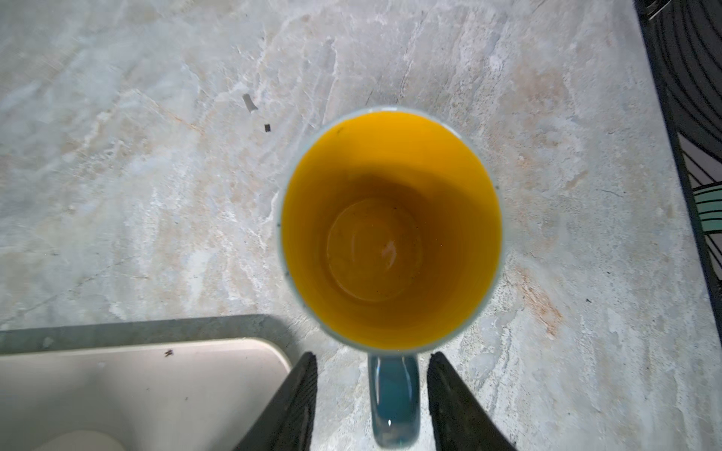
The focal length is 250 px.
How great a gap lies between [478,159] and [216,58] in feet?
0.812

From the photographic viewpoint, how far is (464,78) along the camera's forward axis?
237mm

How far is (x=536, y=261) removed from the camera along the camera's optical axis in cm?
21.0

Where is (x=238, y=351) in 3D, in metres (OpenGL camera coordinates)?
(-0.095, -0.087, -0.181)

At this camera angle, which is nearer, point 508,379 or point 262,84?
point 508,379

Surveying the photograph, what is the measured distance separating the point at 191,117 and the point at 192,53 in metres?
0.059

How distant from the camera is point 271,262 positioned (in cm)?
19.7

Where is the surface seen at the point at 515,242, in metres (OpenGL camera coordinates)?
(0.120, -0.016, -0.212)

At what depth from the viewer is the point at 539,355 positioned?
19.7 cm

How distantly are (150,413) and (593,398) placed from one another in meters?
0.319

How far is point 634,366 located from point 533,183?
6.11 inches

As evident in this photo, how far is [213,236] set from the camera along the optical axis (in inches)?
7.79

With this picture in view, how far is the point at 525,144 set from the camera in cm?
22.9

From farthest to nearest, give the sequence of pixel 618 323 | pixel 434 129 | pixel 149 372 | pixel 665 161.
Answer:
pixel 665 161, pixel 618 323, pixel 149 372, pixel 434 129

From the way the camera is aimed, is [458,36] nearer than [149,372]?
No

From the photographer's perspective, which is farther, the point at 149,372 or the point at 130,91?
the point at 130,91

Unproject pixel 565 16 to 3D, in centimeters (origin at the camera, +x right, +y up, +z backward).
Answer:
(19.6, 19.5, -25.7)

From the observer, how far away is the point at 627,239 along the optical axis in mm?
218

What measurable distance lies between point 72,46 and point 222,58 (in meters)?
0.126

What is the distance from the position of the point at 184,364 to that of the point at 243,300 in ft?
0.175

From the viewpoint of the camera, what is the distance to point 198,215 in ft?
0.656

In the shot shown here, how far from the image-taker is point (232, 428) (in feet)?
0.566

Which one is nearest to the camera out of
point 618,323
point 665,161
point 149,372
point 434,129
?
point 434,129
